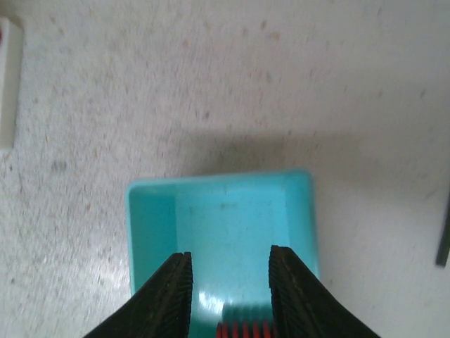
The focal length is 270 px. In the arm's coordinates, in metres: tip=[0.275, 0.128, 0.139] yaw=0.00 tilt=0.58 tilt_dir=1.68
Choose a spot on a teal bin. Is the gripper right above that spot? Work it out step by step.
Teal bin: pixel (226, 218)
Spot straight below the gripper: (238, 225)
Error right in the picture ≈ -0.010 m
Error up in the picture ≈ 0.006 m
Picture right, in the arm's axes = (cos(yaw), sin(yaw)) = (cos(0.00), sin(0.00)) = (1.000, 0.000)
Picture up, in the arm's axes = (-sin(yaw), cos(yaw)) = (0.000, 1.000)
Move = error right · picture right + error up · picture up = -0.010 · (1.000, 0.000) + 0.006 · (0.000, 1.000) = (-0.010, 0.006) m
New position = tip + move = (0.275, 0.128) + (-0.010, 0.006) = (0.265, 0.134) m
Distance to move = √((-0.010)² + 0.006²) = 0.012 m
Lined up (within 0.02 m)? 0.012 < 0.02, so yes
